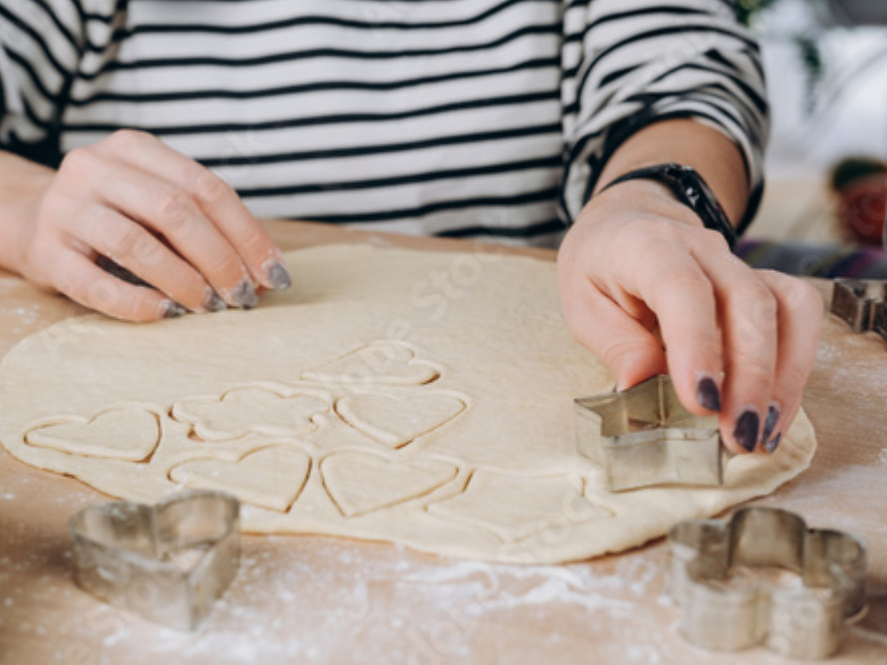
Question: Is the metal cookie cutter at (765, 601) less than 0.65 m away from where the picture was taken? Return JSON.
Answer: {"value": true}

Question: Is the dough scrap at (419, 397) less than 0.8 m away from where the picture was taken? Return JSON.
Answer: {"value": true}

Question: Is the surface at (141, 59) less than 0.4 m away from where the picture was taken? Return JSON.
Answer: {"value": false}

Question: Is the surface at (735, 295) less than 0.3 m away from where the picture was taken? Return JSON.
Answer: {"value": false}

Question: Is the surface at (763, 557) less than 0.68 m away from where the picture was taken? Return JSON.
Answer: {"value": true}

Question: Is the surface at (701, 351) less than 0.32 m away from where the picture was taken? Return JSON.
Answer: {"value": false}

